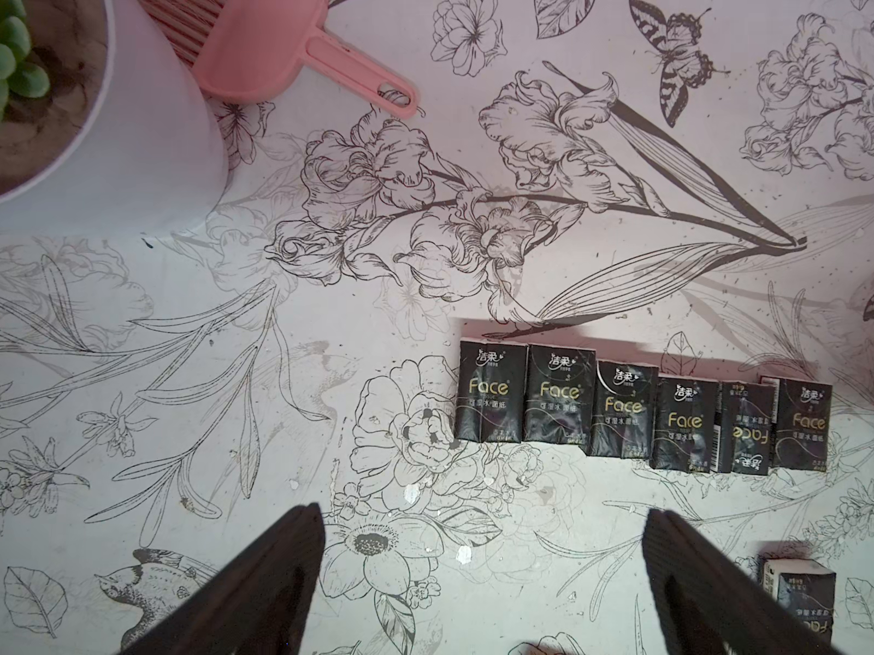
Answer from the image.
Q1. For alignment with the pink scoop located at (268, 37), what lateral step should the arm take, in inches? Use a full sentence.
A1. The lateral offset of the pink scoop located at (268, 37) from the gripper fingertips is 5.7 inches to the left.

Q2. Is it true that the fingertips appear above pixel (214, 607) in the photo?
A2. Yep.

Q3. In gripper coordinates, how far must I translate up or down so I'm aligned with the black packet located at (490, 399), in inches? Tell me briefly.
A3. The gripper should go 2.5 inches down.

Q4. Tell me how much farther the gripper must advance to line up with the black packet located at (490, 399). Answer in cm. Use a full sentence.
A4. Along where the gripper points, the separation between its tips and the black packet located at (490, 399) is 13.3 centimetres.

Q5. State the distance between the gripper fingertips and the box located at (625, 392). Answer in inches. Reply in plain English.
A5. Straight-line range from the fingertips to the box located at (625, 392): 7.2 inches.

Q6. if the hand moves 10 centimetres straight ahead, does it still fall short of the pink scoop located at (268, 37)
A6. yep

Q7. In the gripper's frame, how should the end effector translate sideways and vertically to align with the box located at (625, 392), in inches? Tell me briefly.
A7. You'd move 3.7 inches to the right and 2.6 inches down.

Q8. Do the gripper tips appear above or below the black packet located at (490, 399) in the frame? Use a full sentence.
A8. In the frame, the gripper tips are below the black packet located at (490, 399).

